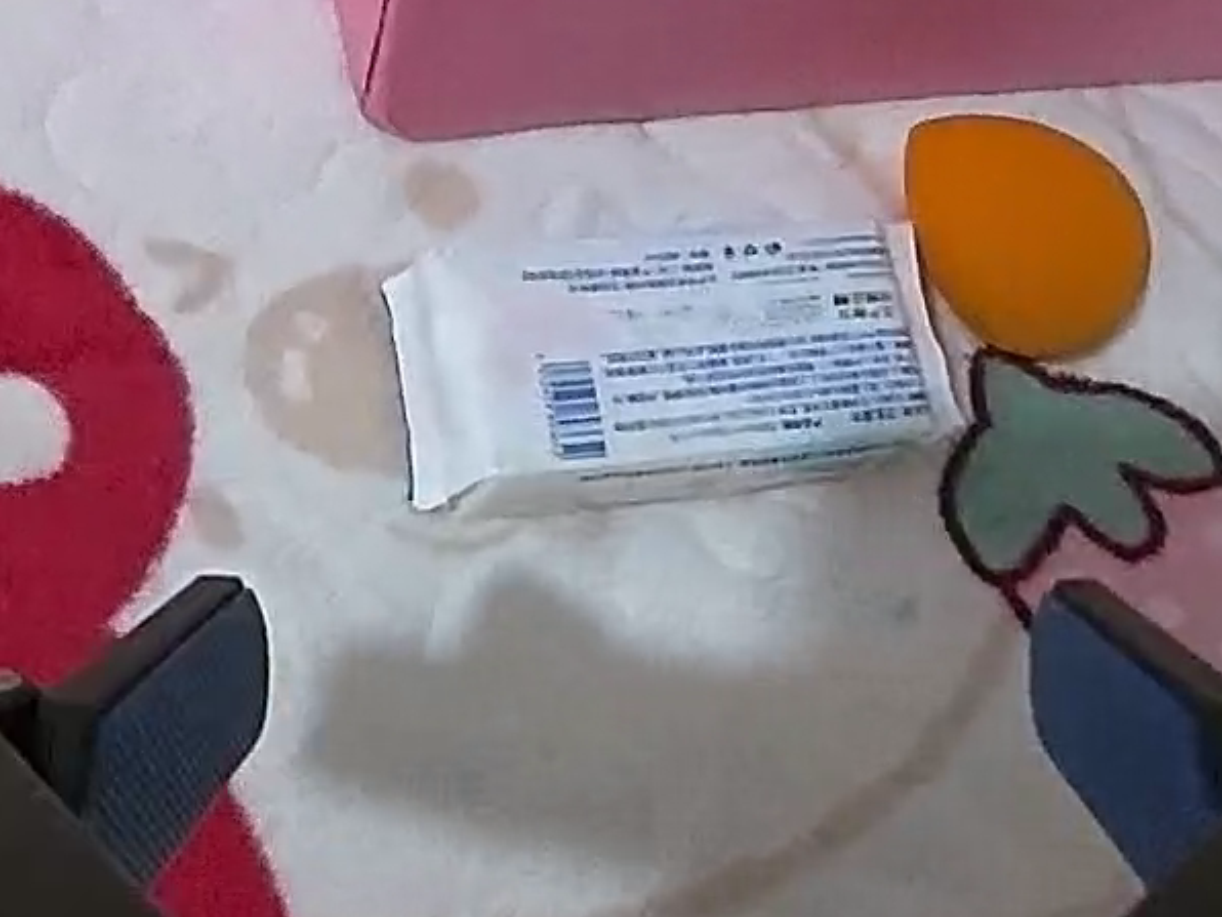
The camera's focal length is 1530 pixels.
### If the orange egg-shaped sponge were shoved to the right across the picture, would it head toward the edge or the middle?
the edge

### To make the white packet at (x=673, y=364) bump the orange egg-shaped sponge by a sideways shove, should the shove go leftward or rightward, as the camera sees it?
rightward

